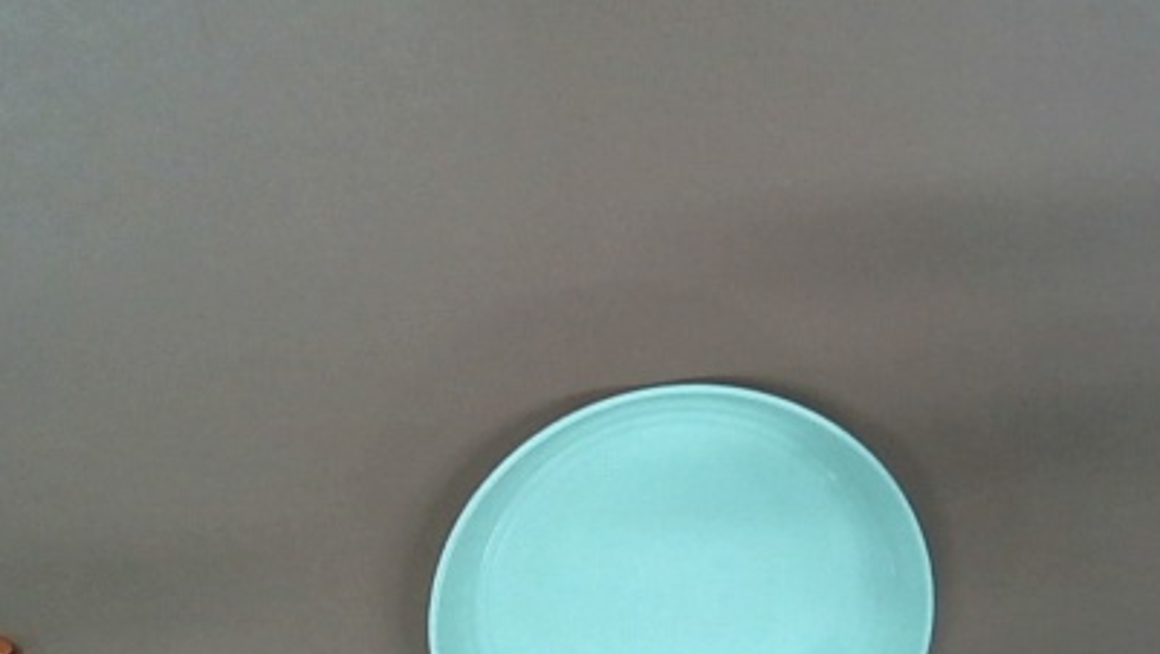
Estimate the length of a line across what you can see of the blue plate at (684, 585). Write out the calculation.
Real size ~ 19.6 cm
Edge pixels: (432, 614), (930, 614)
Size in the image = 930 - 432 = 498 px
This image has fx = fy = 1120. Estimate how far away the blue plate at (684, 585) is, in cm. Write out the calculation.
Depth = focal length * real size / size in the image = 1120 * 19.6 / 498 = 44.1 cm
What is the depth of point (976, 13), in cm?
40.5
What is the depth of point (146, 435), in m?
0.42
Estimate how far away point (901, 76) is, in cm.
40.9
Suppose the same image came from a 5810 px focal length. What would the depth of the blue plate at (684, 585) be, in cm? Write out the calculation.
Depth = focal length * real size / size in the image = 5810 * 19.6 / 498 = 228.7 cm
